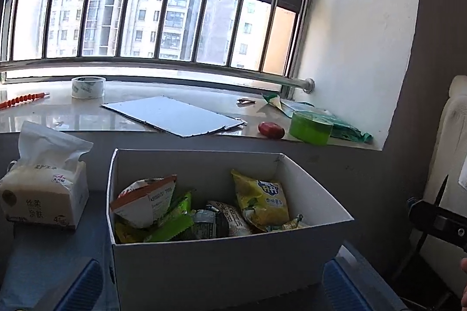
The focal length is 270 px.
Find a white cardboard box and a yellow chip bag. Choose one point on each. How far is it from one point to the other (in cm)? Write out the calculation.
White cardboard box: pixel (219, 267), depth ≈ 25.8 cm
Yellow chip bag: pixel (260, 200), depth ≈ 40.8 cm
Difference in the image plane ≈ 8.7 cm
Depth difference = 40.8 - 25.8 = 15.0 cm
Distance = sqrt(difference in the image plane^2 + depth difference^2) = sqrt(8.7^2 + 15.0^2) = 17.3 cm
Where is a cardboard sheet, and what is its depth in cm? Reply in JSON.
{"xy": [172, 115], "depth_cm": 55.3}
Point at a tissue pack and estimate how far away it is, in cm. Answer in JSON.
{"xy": [43, 185], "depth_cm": 33.0}
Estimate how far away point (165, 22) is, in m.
0.749
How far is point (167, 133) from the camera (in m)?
0.464
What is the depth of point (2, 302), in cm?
22.4
